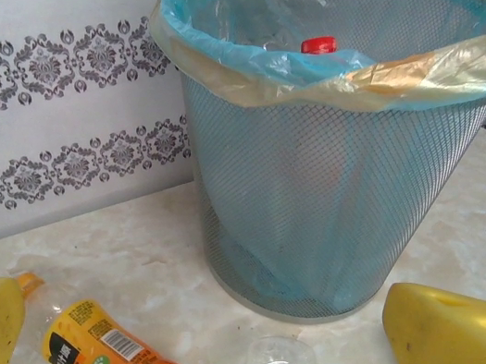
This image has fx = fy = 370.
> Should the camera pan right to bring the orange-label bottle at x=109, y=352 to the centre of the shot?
no
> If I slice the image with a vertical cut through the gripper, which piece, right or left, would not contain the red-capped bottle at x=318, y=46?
left
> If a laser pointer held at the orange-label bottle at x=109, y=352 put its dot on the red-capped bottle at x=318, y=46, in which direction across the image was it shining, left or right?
right
